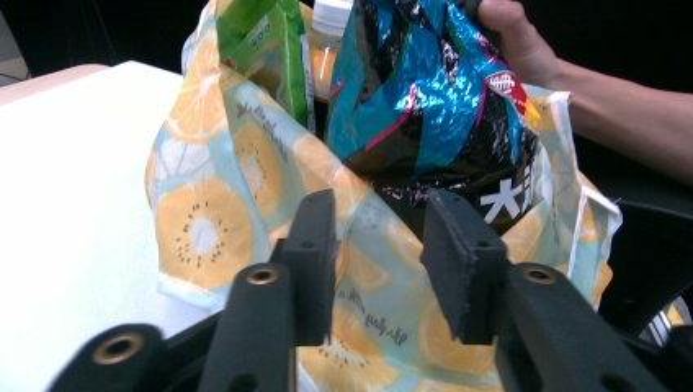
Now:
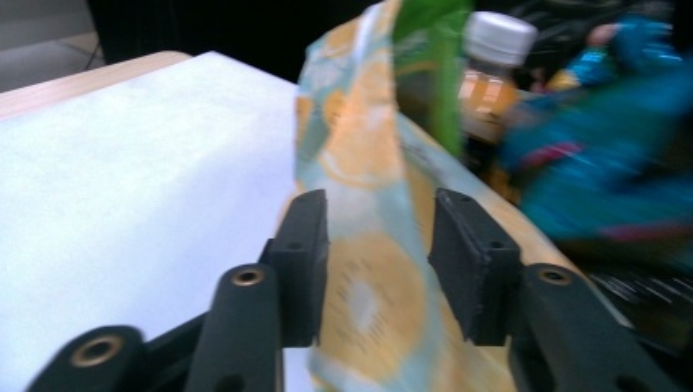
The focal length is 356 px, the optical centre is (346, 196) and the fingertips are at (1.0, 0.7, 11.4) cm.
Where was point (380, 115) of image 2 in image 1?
[211, 83]
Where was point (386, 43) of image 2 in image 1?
[214, 22]
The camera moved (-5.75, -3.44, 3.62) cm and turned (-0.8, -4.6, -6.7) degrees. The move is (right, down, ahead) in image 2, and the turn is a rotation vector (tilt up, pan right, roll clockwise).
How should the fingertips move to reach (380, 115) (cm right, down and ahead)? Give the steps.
Match in image 1: (211, 83)
Lens distortion: small
Without the rotation = (211, 83) rotated by (0.8, 4.6, 6.7) degrees = (256, 67)
Shift in x = 256 − 380 = -124 px
Pixels from centre = 256 − 346 = -90 px
Depth = (focal length × move right − pixels from centre × move ahead) ÷ shift = (356 × (-5.75) − (-90) × 3.62) ÷ (-124) = (-2047 − (-325.8)) ÷ (-124) = -1721.2 ÷ (-124) = 13.9 cm
Right of the camera = (x − centre x) × depth ÷ focal length = (380 − 346) × 13.9 ÷ 356 = 1.3 cm
Down from the camera = (y − centre y) × depth ÷ focal length = (115 − 196) × 13.9 ÷ 356 = -3.2 cm
Offset = (right, down, depth) − fingertips = (1.3, -3.2, 13.9) − (1.0, 0.7, 11.4) = (0.3, -3.9, 2.5) cm
Between the fingers? no
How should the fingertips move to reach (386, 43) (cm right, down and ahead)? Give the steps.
Match in image 1: (214, 22)
Lens distortion: small
Without the rotation = (214, 22) rotated by (0.8, 4.6, 6.7) degrees = (266, 8)
Shift in x = 266 − 386 = -120 px
Pixels from centre = 266 − 346 = -80 px
Depth = (focal length × move right − pixels from centre × move ahead) ÷ shift = (356 × (-5.75) − (-80) × 3.62) ÷ (-120) = (-2047 − (-289.6)) ÷ (-120) = -1757.4 ÷ (-120) = 14.6 cm
Right of the camera = (x − centre x) × depth ÷ focal length = (386 − 346) × 14.6 ÷ 356 = 1.6 cm
Down from the camera = (y − centre y) × depth ÷ focal length = (43 − 196) × 14.6 ÷ 356 = -6.3 cm
Offset = (right, down, depth) − fingertips = (1.6, -6.3, 14.6) − (1.0, 0.7, 11.4) = (0.6, -7.0, 3.2) cm
Between the fingers? no
